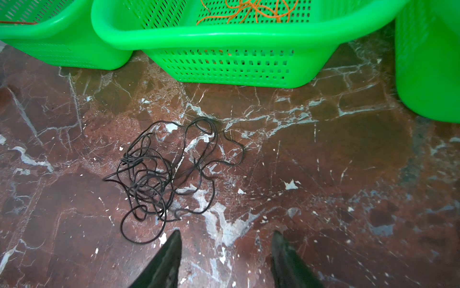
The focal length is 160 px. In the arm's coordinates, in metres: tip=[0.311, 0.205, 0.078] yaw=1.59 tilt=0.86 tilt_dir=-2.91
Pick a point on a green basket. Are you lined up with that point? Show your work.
Green basket: at (63, 41)
Where the gripper would land if it went straight down: (239, 227)
Offset right in the picture ≈ -0.202 m
Offset up in the picture ≈ 0.200 m
Picture right, in the arm's axes = (cos(yaw), sin(yaw)) = (cos(1.59), sin(1.59)) = (-0.019, 1.000)
Picture up, in the arm's axes = (-sin(yaw), cos(yaw)) = (-1.000, -0.019)
Move = offset right * picture right + offset up * picture up = -0.202 * (-0.019, 1.000) + 0.200 * (-1.000, -0.019) = (-0.196, -0.206) m
New position = tip + move = (0.311, 0.205) + (-0.196, -0.206) = (0.115, -0.001) m
Distance to move = sqrt((-0.196)^2 + (-0.206)^2) = 0.284 m
Lined up (within 0.02 m)? 0.284 >= 0.02, so no
